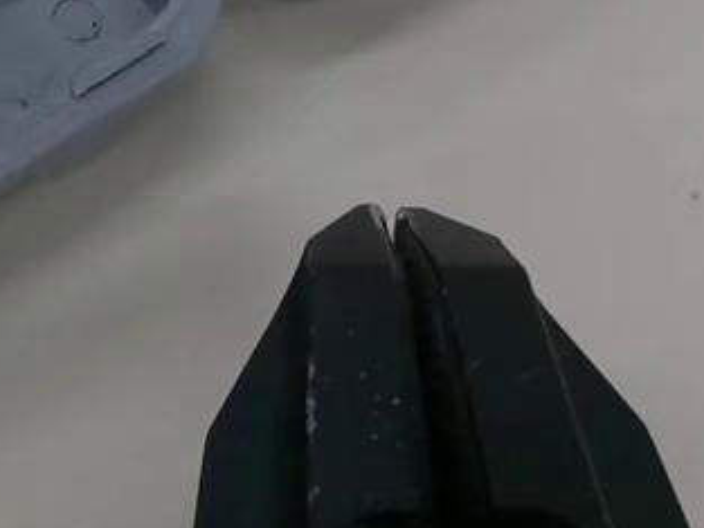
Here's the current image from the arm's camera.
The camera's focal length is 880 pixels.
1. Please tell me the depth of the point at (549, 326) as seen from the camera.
7.3 cm.
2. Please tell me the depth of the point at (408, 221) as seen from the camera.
9.0 cm.
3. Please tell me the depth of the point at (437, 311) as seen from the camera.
7.3 cm.
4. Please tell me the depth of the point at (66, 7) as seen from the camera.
13.6 cm.
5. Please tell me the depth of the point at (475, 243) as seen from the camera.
8.1 cm.
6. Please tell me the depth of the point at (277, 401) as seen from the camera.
6.7 cm.
